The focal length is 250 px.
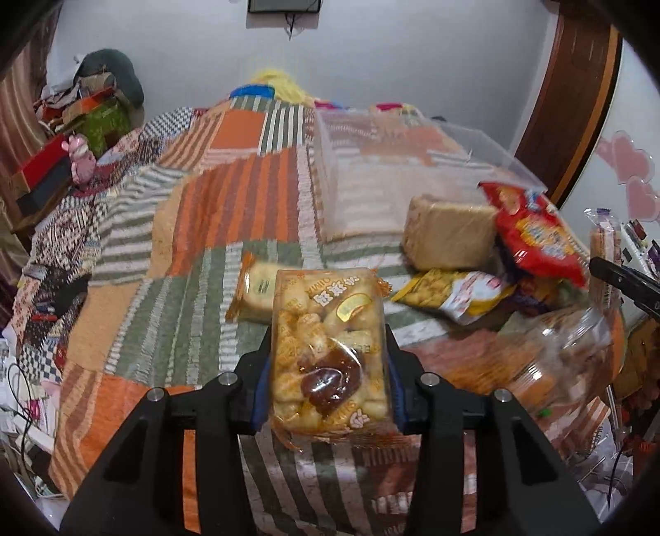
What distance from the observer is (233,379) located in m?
0.074

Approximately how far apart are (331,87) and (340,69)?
14.0 cm

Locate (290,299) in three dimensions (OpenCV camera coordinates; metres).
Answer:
(-0.017, 0.014, 0.106)

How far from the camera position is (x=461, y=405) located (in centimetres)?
6.1

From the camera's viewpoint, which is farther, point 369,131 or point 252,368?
point 369,131

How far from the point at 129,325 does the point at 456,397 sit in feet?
0.863

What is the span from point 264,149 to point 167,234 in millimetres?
326

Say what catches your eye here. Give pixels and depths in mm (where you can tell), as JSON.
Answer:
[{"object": "red snack bag", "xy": [531, 231], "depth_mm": 147}, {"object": "small bread pack", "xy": [255, 293], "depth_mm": 167}, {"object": "tan wafer block", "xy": [449, 235], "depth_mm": 176}, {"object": "clear jar", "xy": [552, 363]}, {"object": "yellow bag", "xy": [457, 297], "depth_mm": 151}, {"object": "clear plastic bin", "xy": [395, 165]}]

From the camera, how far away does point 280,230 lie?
0.237 m

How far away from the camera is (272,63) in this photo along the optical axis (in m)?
1.112

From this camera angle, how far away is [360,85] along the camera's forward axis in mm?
1314

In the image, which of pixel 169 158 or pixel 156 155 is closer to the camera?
pixel 169 158

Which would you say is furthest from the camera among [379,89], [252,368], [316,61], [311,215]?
[379,89]

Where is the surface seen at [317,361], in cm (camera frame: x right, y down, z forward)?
(-0.5, 3.4, 8.8)

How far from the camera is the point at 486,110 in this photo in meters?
1.471

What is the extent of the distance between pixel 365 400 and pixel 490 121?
233.9 centimetres

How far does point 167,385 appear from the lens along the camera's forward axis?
154mm

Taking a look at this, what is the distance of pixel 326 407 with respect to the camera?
7.8cm
